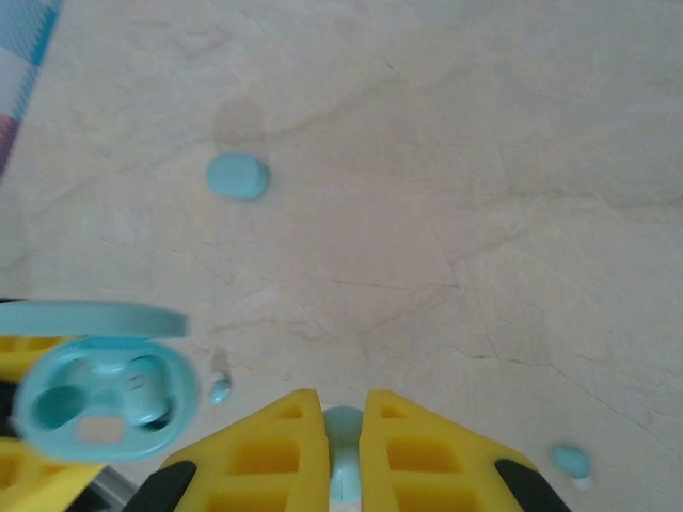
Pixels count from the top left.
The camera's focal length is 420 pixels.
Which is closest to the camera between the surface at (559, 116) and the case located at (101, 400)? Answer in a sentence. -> In the depth comparison of the surface at (559, 116) and the case located at (101, 400), the closer one is the case located at (101, 400).
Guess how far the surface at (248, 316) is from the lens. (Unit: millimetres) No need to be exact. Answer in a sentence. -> The surface at (248, 316) sits 385 mm from the camera.
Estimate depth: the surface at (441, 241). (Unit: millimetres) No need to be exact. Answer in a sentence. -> The distance from the camera to the surface at (441, 241) is 326 mm.
